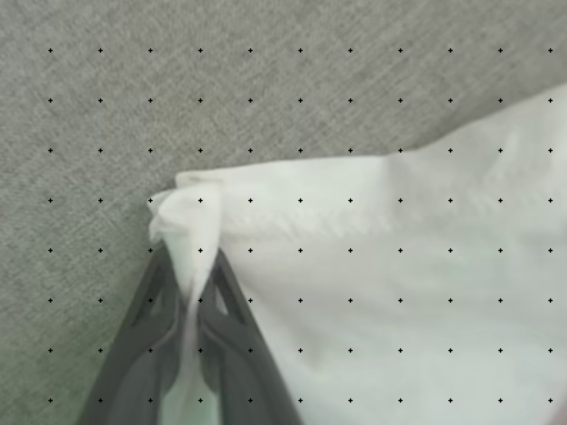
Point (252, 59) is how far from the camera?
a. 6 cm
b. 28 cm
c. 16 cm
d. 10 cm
d
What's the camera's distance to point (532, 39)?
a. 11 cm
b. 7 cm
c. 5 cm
a
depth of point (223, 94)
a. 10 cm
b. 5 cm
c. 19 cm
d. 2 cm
a
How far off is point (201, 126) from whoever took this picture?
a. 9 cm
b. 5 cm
a
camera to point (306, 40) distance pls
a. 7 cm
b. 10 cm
b
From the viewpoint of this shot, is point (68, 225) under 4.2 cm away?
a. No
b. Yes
a
